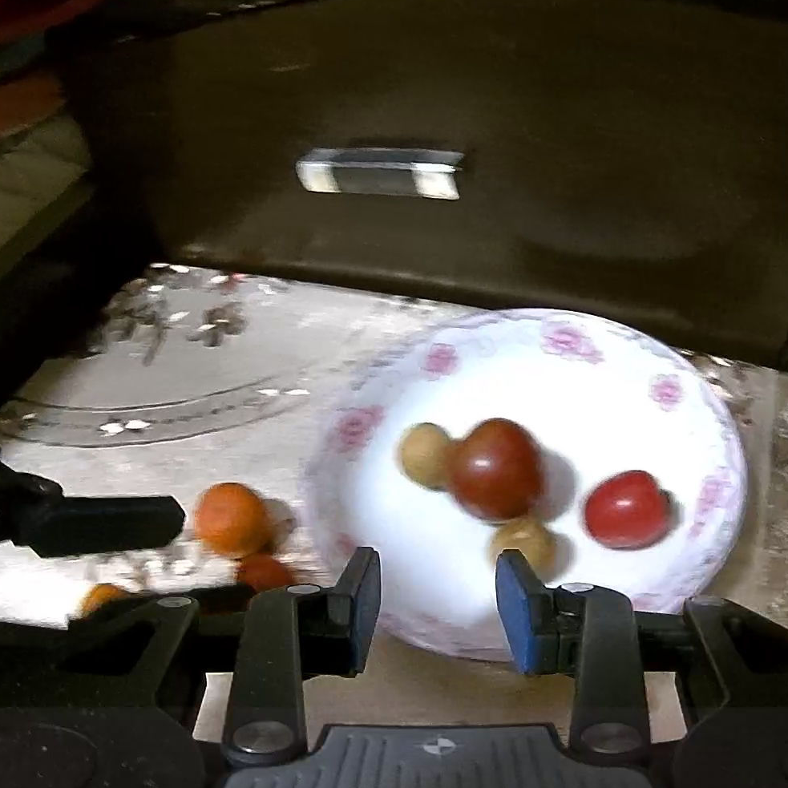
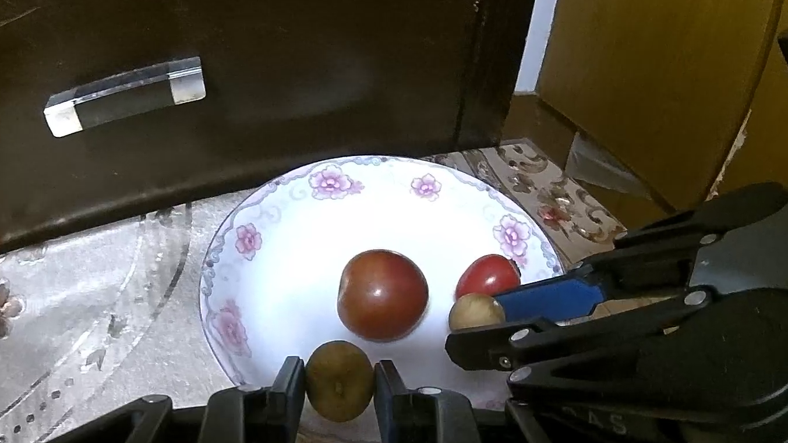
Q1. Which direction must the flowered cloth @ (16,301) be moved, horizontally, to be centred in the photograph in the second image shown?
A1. Right.

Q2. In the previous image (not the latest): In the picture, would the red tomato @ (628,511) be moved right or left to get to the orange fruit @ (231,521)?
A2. Left.

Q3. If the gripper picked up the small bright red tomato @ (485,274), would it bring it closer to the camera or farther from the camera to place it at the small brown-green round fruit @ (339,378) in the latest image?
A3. Closer.

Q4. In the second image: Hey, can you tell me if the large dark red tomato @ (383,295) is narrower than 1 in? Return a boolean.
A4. False

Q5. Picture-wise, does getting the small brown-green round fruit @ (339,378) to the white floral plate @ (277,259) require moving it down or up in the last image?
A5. Up.

